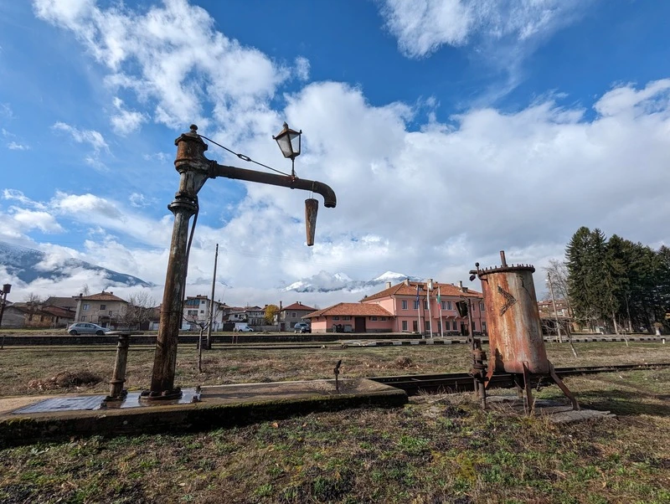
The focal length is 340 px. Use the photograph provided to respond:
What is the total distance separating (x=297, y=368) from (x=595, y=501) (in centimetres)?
1063

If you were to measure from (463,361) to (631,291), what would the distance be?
179 feet

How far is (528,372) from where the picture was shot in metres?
5.49

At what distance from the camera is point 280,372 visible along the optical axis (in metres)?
11.3

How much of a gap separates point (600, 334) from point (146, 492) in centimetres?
6026

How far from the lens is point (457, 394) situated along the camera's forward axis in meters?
6.86

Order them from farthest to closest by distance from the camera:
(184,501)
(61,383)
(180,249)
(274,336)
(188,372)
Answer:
(274,336) > (188,372) > (61,383) > (180,249) > (184,501)

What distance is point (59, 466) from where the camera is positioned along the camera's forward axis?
318cm

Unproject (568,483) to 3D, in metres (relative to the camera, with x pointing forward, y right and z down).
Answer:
(3.00, 2.08, 2.06)

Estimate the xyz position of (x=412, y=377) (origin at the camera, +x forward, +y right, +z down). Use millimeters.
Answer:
(7895, 1815, 2934)

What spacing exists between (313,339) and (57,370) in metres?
24.5

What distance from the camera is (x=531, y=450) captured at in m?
3.77

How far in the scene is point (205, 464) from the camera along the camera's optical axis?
3.31 m

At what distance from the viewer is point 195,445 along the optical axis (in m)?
3.77

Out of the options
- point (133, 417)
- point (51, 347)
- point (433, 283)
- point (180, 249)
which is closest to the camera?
point (133, 417)

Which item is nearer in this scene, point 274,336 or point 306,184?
point 306,184

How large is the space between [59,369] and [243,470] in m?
12.9

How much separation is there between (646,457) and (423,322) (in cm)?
5130

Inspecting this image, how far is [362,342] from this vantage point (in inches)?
1201

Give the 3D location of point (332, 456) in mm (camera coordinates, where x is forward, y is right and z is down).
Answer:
(3496, -30, 2125)

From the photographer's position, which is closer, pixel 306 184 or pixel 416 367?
pixel 306 184

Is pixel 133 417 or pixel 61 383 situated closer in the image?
pixel 133 417

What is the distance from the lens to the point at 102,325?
65.5m
